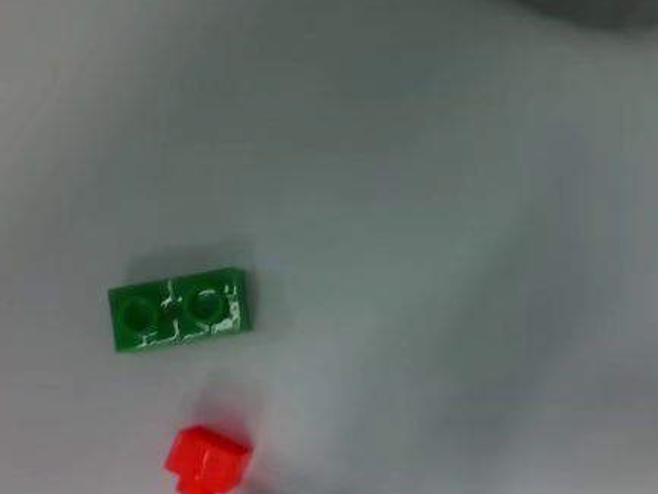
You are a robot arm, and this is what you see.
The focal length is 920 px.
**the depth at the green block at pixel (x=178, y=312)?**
8.6 inches

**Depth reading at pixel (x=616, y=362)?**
8.4 inches

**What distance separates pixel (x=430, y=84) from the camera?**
8.9 inches

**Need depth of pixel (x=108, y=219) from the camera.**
9.2 inches

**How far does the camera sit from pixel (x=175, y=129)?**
9.2 inches

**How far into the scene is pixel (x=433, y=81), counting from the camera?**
8.9 inches

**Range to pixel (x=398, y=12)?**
9.0 inches

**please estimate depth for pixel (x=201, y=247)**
9.0 inches

